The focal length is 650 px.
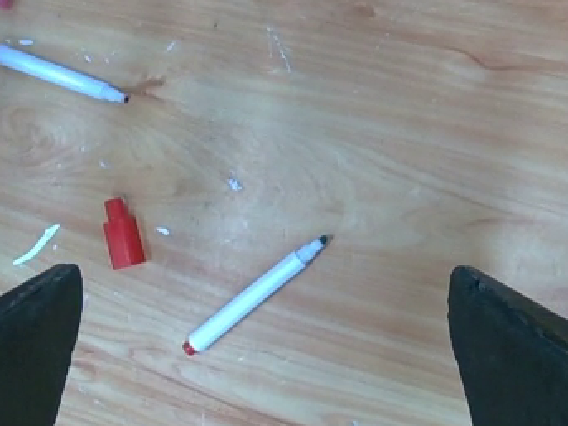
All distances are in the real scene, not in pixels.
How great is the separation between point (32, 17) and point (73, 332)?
0.24 metres

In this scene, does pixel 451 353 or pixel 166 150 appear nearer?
pixel 451 353

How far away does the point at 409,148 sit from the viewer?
0.29 meters

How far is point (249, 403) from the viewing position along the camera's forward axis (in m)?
0.31

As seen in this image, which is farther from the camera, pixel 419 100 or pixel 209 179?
pixel 209 179

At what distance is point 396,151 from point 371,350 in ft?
0.29

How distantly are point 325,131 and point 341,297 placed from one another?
76mm

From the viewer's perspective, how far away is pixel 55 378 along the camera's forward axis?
5.23 inches

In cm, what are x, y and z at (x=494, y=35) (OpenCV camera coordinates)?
(9.1, -7.7, 27.9)

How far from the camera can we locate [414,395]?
0.949ft

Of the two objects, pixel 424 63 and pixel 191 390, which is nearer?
pixel 424 63

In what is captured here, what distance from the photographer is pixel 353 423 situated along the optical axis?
0.969ft

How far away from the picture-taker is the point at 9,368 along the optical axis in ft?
0.35

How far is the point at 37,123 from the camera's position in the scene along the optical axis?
0.33 m

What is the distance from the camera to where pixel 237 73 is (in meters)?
0.30

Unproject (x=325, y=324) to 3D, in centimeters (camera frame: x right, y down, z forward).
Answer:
(1.9, 5.1, 29.8)

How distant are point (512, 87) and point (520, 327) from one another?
193 mm

